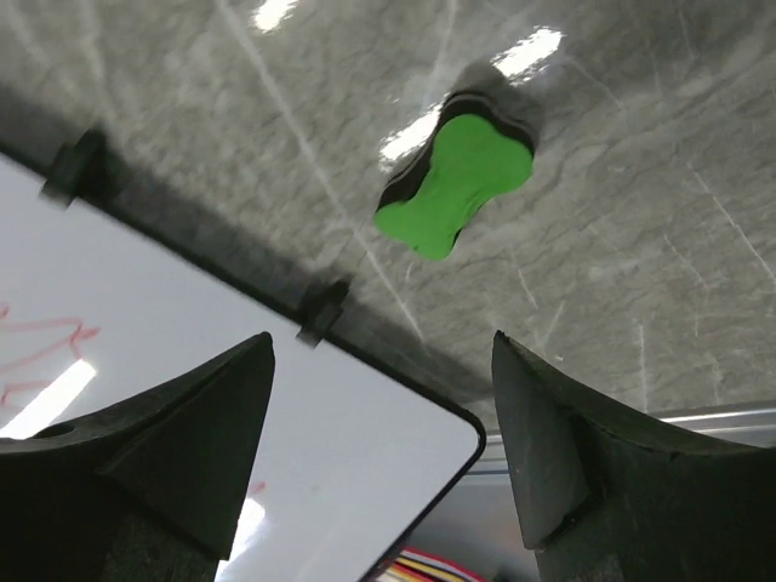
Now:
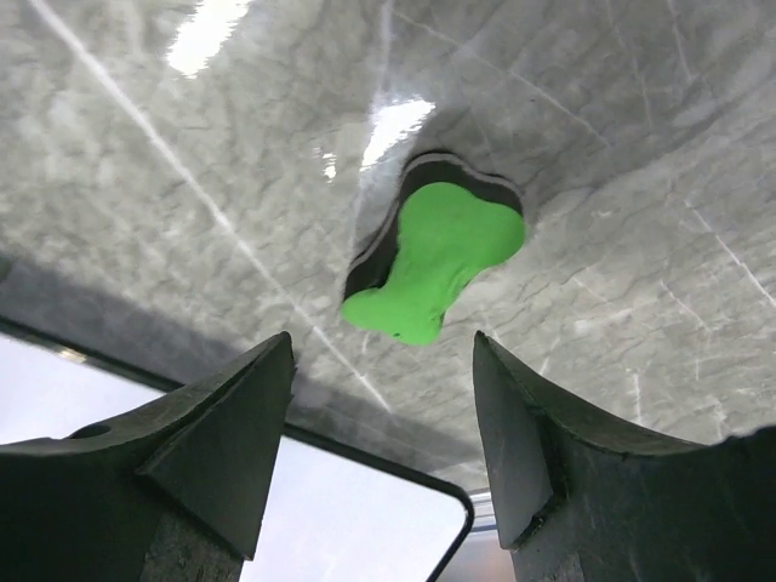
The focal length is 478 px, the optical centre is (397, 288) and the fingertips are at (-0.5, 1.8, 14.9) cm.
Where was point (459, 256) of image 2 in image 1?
[476, 180]
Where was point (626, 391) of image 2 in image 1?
[632, 341]
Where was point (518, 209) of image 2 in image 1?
[530, 147]
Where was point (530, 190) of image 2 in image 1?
[557, 144]
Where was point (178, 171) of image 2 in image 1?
[279, 105]
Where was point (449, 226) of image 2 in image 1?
[471, 153]
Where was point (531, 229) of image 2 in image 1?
[556, 178]
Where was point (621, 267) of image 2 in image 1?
[631, 219]
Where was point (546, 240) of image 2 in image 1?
[568, 189]
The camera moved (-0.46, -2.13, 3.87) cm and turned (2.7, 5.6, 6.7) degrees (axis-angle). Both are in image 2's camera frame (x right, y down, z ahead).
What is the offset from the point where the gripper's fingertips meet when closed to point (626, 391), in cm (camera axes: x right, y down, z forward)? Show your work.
Same point in image 1: (632, 341)
Lens distortion: small
With the camera's turn undone = (632, 341) rotated by (-2.7, -5.6, -6.7) degrees = (583, 337)
Shift in y = 337 - 391 = -54 px
Pixels from centre = 337 - 288 = 49 px
Depth = (focal length · move down - pixels from centre · move ahead) / shift = (478 · (-2.13) - 49 · 3.87) / (-54) = (-1018.14 - 189.63) / (-54) = -1207.77 / (-54) = 22.4 cm
Right of the camera = (x - centre x) · depth / focal length = (626 - 397) · 22.4 / 478 = 10.7 cm
Down from the camera = (y - centre y) · depth / focal length = (391 - 288) · 22.4 / 478 = 4.8 cm
From the fingertips = (right, down, depth) - fingertips = (10.7, 4.8, 22.4) - (-0.5, 1.8, 14.9) = (11.2, 3.0, 7.5) cm
Would closing now pinch that exact spot? no
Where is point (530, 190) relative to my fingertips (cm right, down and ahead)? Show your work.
Same point in image 1: (557, 144)
Lens distortion: small
With the camera's turn undone = (557, 144) rotated by (-2.7, -5.6, -6.7) degrees = (489, 157)
Shift in x = 489 - 530 = -41 px
Pixels from centre = 489 - 397 = 92 px
Depth = (focal length · move right - pixels from centre · move ahead) / shift = (478 · (-0.46) - 92 · 3.87) / (-41) = (-219.88 - 356.04) / (-41) = -575.92 / (-41) = 14.0 cm
Right of the camera = (x - centre x) · depth / focal length = (530 - 397) · 14.0 / 478 = 3.9 cm
Down from the camera = (y - centre y) · depth / focal length = (190 - 288) · 14.0 / 478 = -2.9 cm
From the fingertips = (right, down, depth) - fingertips = (3.9, -2.9, 14.0) - (-0.5, 1.8, 14.9) = (4.4, -4.7, -0.9) cm
Would closing now pinch that exact spot? no
